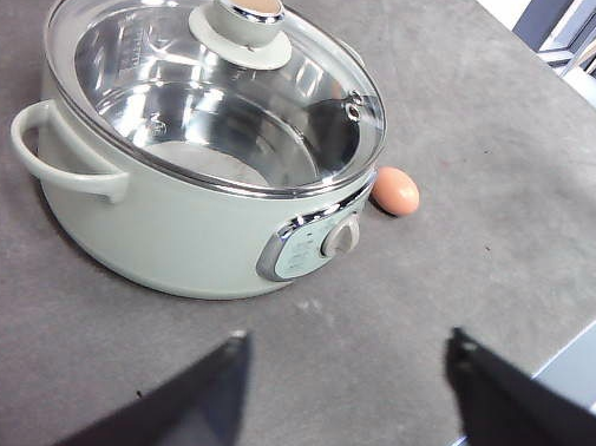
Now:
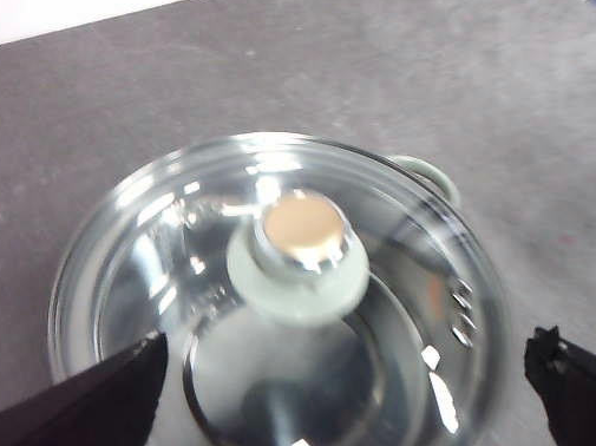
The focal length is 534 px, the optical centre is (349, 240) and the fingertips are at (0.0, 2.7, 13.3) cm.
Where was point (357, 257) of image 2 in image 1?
[282, 43]
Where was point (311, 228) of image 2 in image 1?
[256, 3]
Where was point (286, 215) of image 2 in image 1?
out of view
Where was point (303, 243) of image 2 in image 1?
[248, 7]
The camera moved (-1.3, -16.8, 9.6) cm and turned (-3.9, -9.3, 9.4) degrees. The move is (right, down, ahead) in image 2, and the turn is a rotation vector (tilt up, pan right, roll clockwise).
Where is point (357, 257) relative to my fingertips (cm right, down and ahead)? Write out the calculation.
Match in image 1: (282, 43)
Lens distortion: small
With the camera's turn undone = (282, 43) rotated by (3.9, 9.3, -9.4) degrees = (333, 10)
Shift in y = 10 - 257 = -247 px
Pixels from centre = 10 - 240 = -230 px
Depth = (focal length × move down - pixels from centre × move ahead) / shift = (534 × (-16.8) - (-230) × 9.6) / (-247) = (-8971.2 - (-2208)) / (-247) = -6763.2 / (-247) = 27.4 cm
Right of the camera = (x - centre x) × depth / focal length = (357 - 349) × 27.4 / 534 = 0.4 cm
Down from the camera = (y - centre y) × depth / focal length = (257 - 240) × 27.4 / 534 = 0.9 cm
Offset = (right, down, depth) - fingertips = (0.4, 0.9, 27.4) - (0.0, 2.7, 13.3) = (0.4, -1.8, 14.1) cm
If I closed now, would that point be between the fingertips? no
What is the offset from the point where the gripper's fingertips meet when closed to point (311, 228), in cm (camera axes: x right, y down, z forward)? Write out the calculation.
Match in image 1: (256, 3)
Lens distortion: small
With the camera's turn undone = (256, 3) rotated by (3.9, 9.3, -9.4) degrees = (301, -25)
Shift in y = -25 - 228 = -253 px
Pixels from centre = -25 - 240 = -265 px
Depth = (focal length × move down - pixels from centre × move ahead) / shift = (534 × (-16.8) - (-265) × 9.6) / (-253) = (-8971.2 - (-2544)) / (-253) = -6427.2 / (-253) = 25.4 cm
Right of the camera = (x - centre x) × depth / focal length = (311 - 349) × 25.4 / 534 = -1.8 cm
Down from the camera = (y - centre y) × depth / focal length = (228 - 240) × 25.4 / 534 = -0.6 cm
Offset = (right, down, depth) - fingertips = (-1.8, -0.6, 25.4) - (0.0, 2.7, 13.3) = (-1.8, -3.3, 12.1) cm
If I closed now, would that point be between the fingertips? no
